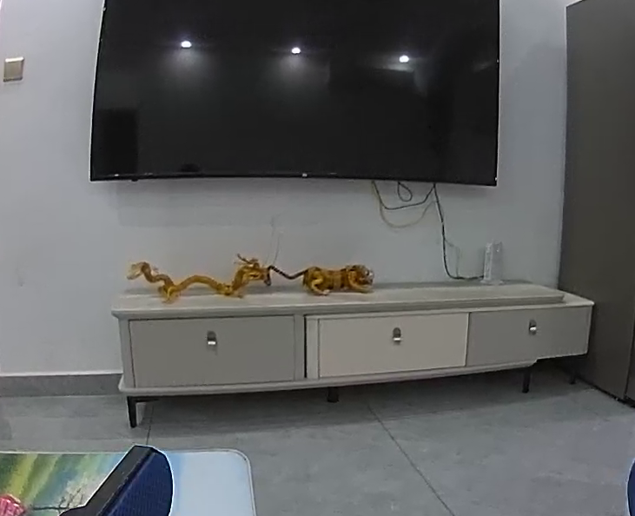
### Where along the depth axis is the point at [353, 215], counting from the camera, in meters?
2.081 meters

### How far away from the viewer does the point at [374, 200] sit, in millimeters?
2092 millimeters

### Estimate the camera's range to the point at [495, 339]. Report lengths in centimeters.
194.2 centimeters

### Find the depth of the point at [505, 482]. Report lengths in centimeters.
133.9 centimeters

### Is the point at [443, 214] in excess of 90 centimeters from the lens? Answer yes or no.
Yes

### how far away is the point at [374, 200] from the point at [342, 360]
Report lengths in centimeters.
65.0 centimeters

